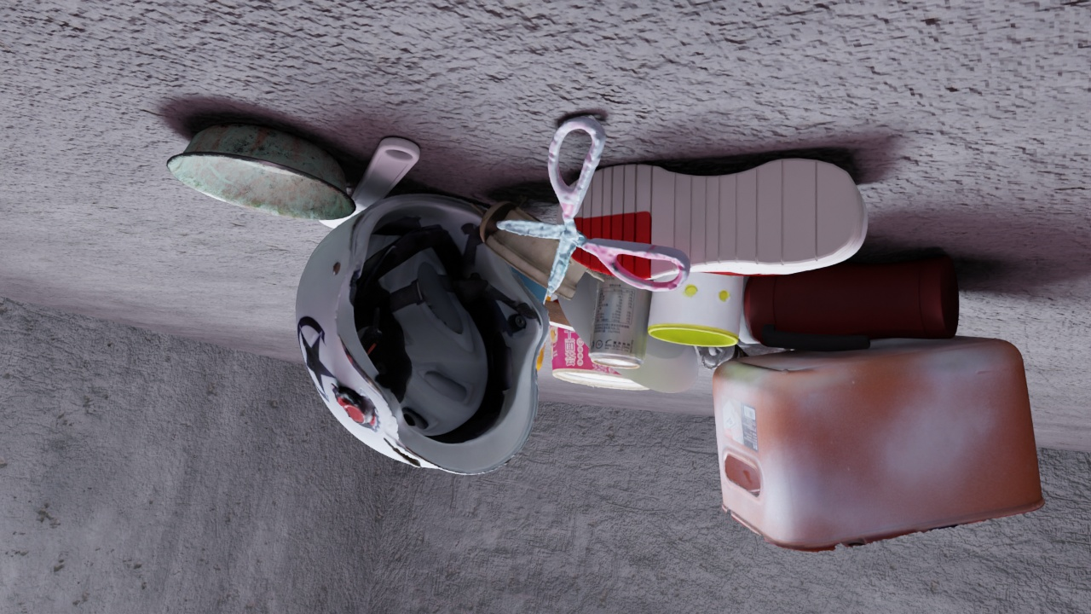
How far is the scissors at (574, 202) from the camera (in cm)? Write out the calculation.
Edges: (561, 123), (671, 290)
Physical span across the view ~ 14.9 cm
Span in pixels = sqrt((671 - 561)**2 + (290 - 123)**2) = 200 px
Focal length ~ 780 px
Depth = focal length * physical span / span in pixels = 780 * 14.9 / 200 = 58.1 cm
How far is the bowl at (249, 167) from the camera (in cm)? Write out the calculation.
Edges: (167, 161), (354, 206)
Physical span across the view ~ 16.9 cm
Span in pixels = sqrt((354 - 167)**2 + (206 - 161)**2) = 192 px
Depth = focal length * physical span / span in pixels = 780 * 16.9 / 192 = 68.7 cm
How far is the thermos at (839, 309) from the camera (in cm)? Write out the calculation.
Edges: (744, 316), (958, 298)
Physical span across the view ~ 20.9 cm
Span in pixels = sqrt((958 - 744)**2 + (316 - 298)**2) = 215 px
Depth = focal length * physical span / span in pixels = 780 * 20.9 / 215 = 75.8 cm
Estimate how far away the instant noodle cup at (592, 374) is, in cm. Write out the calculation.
Edges: (551, 326), (632, 390)
Physical span across the view ~ 14.2 cm
Span in pixels = sqrt((632 - 551)**2 + (390 - 326)**2) = 103 px
Depth = focal length * physical span / span in pixels = 780 * 14.2 / 103 = 107.5 cm
